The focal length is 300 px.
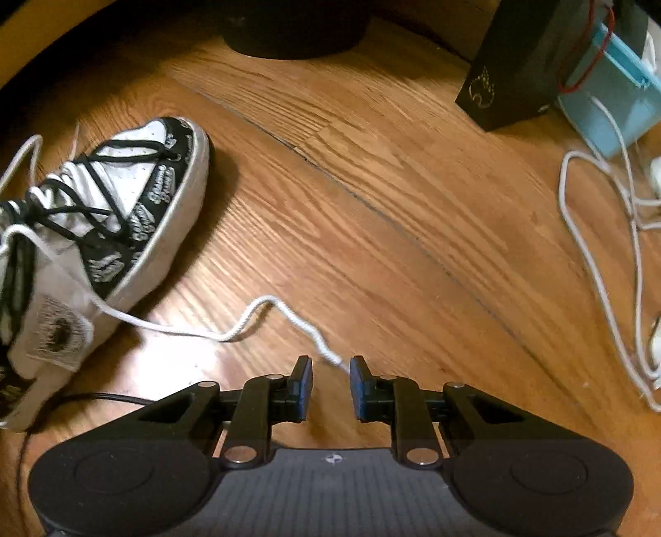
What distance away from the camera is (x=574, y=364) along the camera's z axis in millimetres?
205

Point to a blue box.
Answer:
[612, 108]

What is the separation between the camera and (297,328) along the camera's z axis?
19.9cm

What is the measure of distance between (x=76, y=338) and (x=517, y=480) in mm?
217

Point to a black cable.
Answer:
(103, 397)

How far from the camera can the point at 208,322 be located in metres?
0.20

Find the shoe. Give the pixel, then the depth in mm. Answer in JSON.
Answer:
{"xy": [124, 198], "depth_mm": 158}

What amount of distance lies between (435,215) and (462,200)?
0.03 metres

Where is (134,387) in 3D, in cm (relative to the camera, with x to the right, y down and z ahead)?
(-13.7, 6.7, 17.7)

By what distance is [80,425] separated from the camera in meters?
0.16

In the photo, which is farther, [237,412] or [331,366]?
[331,366]

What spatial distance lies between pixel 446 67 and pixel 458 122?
12.1 centimetres

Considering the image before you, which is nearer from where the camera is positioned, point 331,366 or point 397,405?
point 397,405

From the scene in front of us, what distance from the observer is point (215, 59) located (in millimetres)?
277

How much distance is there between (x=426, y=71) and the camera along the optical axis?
0.961ft

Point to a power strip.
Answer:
(599, 256)

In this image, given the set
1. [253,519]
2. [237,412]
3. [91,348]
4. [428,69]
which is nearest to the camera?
[253,519]

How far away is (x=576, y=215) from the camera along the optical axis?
0.823ft

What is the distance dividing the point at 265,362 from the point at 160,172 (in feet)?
0.47

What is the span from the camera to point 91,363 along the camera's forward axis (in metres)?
0.18

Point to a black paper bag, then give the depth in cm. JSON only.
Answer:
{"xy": [508, 70], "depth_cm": 19.1}

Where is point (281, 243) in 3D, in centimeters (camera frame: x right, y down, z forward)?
(-3.4, -3.5, 21.4)
